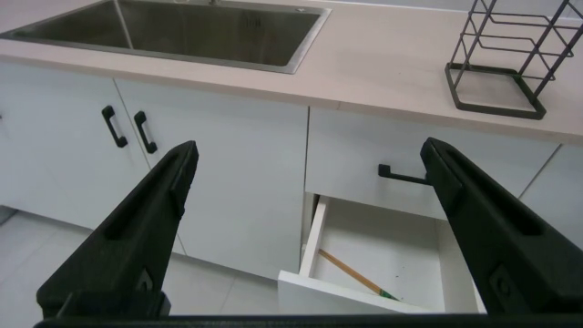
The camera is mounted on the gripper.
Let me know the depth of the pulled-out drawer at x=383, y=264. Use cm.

About 71.3 cm

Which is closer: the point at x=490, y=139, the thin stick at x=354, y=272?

The point at x=490, y=139

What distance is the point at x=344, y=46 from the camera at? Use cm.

About 64.2 cm

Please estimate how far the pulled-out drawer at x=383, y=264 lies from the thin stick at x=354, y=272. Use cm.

About 7.5 cm

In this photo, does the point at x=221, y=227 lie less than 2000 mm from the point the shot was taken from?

Yes

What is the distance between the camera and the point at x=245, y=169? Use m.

About 0.642 m

